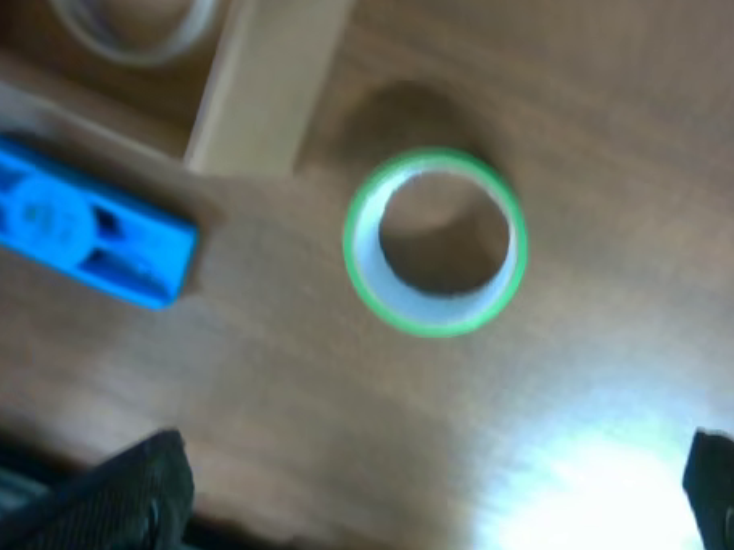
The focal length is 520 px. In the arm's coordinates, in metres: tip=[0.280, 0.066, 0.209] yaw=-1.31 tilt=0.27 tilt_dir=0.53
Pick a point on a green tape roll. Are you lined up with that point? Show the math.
Green tape roll: at (424, 314)
Where the gripper would land: (471, 263)
Error right in the image ~ -0.025 m
Error up in the image ~ -0.024 m
Image right, in the arm's axes = (cos(yaw), sin(yaw)) = (cos(-1.31), sin(-1.31)) = (0.258, -0.966)
Image up, in the arm's axes = (-sin(yaw), cos(yaw)) = (0.966, 0.258)
Move = error right * image right + error up * image up = -0.025 * (0.258, -0.966) + (-0.024) * (0.966, 0.258) = (-0.030, 0.018) m
New position = tip + move = (0.280, 0.066) + (-0.030, 0.018) = (0.250, 0.084) m
Distance to move = sqrt((-0.030)**2 + 0.018**2) = 0.035 m
Lined up (within 0.02 m)? 0.035 >= 0.02, so no
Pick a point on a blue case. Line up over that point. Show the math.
Blue case: at (20, 197)
Where the gripper would land: (471, 263)
Error right in the image ~ -0.260 m
Error up in the image ~ 0.037 m
Image right, in the arm's axes = (cos(yaw), sin(yaw)) = (cos(-1.31), sin(-1.31)) = (0.258, -0.966)
Image up, in the arm's axes = (-sin(yaw), cos(yaw)) = (0.966, 0.258)
Move = error right * image right + error up * image up = -0.260 * (0.258, -0.966) + 0.037 * (0.966, 0.258) = (-0.031, 0.261) m
New position = tip + move = (0.280, 0.066) + (-0.031, 0.261) = (0.249, 0.327) m
Distance to move = sqrt((-0.031)**2 + 0.261**2) = 0.263 m
Lined up already (within 0.02 m)? 0.263 >= 0.02, so no
